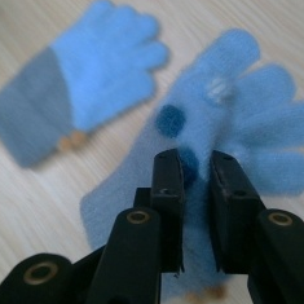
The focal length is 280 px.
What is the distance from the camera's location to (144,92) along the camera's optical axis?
194 mm

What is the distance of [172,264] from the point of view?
7.2cm

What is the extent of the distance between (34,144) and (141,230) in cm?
14.1

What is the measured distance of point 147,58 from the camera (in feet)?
0.649

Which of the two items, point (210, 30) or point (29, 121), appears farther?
point (210, 30)

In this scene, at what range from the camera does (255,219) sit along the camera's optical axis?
0.234 ft

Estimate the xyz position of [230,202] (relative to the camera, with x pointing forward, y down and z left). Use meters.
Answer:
(0.072, 0.013, -0.020)

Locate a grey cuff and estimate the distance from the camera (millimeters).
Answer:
(30, 107), 187 millimeters

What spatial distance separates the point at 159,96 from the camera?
0.650ft

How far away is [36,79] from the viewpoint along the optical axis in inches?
7.51

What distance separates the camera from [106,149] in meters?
0.193

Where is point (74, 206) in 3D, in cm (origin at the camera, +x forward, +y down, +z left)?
(18.6, 3.6, 5.1)

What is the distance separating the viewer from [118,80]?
7.65 inches

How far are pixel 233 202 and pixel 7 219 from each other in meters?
0.167

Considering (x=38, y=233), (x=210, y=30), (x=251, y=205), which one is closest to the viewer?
(x=251, y=205)

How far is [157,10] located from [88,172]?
0.132 m

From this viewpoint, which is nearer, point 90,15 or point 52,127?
point 52,127

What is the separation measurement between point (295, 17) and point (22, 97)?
0.203 metres
